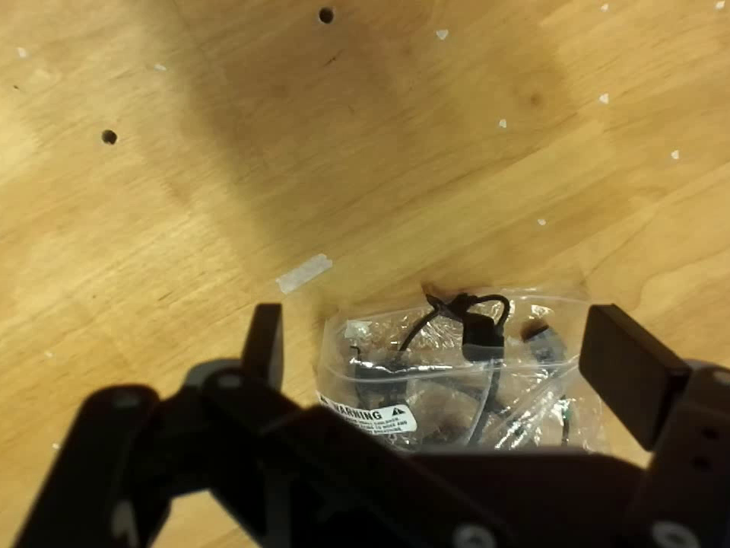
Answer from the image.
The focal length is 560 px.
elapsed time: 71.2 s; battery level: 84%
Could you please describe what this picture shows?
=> A dark gripper is positioned over a clear plastic bag with a warning label, holding black cables and other small items, on a light wooden surface with a few holes and white flecks.
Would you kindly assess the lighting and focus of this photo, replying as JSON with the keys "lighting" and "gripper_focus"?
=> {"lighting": "warm and uneven, with soft shadows on the surface", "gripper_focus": "somewhat blurry"}
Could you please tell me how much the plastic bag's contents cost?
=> I'm sorry, but the photo can't tell me their price.
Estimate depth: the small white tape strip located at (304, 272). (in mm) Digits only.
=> 386
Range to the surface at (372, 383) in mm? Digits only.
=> 401
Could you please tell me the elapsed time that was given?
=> 71.2 s
